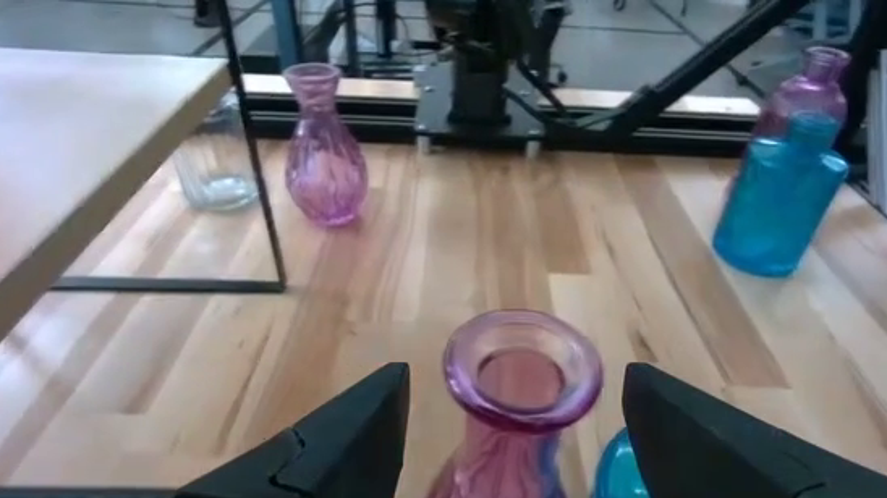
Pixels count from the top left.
Question: A gripper sweeps horizontally across the image from the left edge to the right edge. Which does it pass first, the small blue vase located at <793, 170> or the pink vase located at <327, 172>?
Answer: the pink vase

Question: If a tool sits on the right side of the pink vase located at <327, 172> in the camera's view and pushes it sideways, will the pink vase located at <327, 172> move away from the gripper?
Answer: yes

Question: Would the centre of the photo get closer to the small blue vase located at <793, 170> if the small blue vase located at <793, 170> were nudged slightly rightward?
Answer: no

